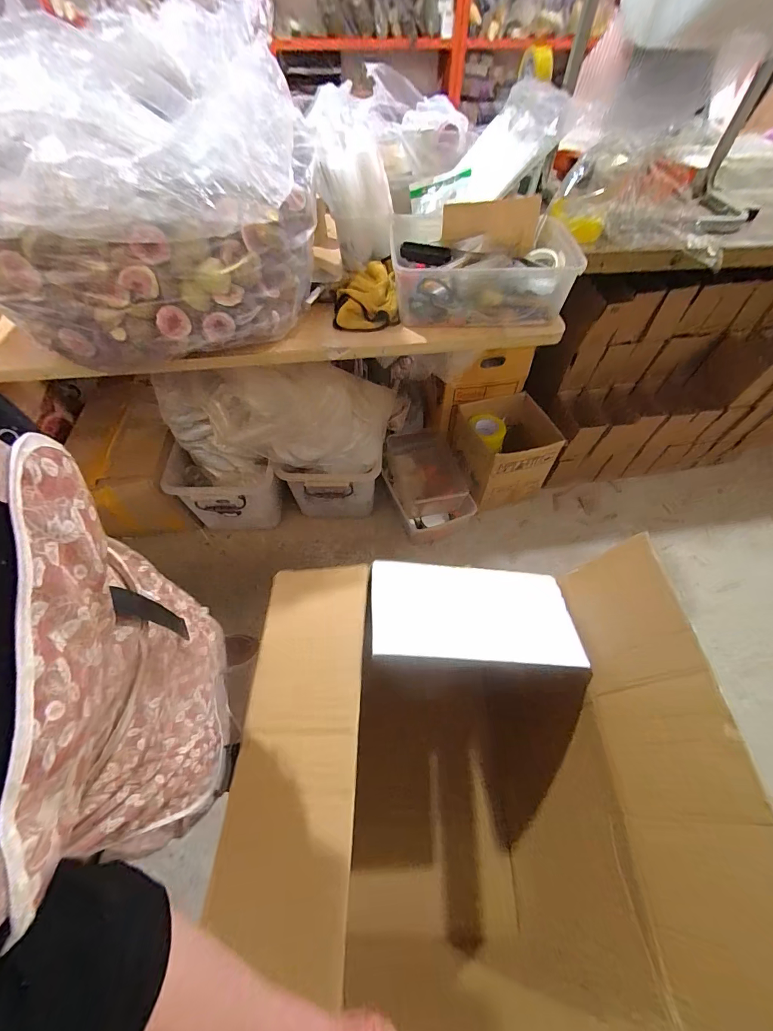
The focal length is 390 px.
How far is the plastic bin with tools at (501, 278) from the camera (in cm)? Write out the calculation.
Edge pixels: (391, 264), (587, 264)
Actual size ≈ 39.6 cm
Size in the image = 587 - 391 = 196 px
Depth = focal length × actual size / size in the image = 390 × 39.6 / 196 = 78.8 cm
